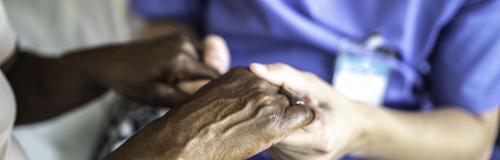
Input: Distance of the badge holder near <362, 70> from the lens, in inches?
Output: Around 29.6 inches.
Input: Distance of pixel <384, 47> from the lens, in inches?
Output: Around 29.6 inches.
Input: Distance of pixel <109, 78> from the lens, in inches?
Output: Around 27.8 inches.
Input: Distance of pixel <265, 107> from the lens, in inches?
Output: Around 20.9 inches.
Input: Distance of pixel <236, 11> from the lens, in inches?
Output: Around 31.6 inches.
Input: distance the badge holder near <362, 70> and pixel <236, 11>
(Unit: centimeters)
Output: Just about 22.7 centimeters.
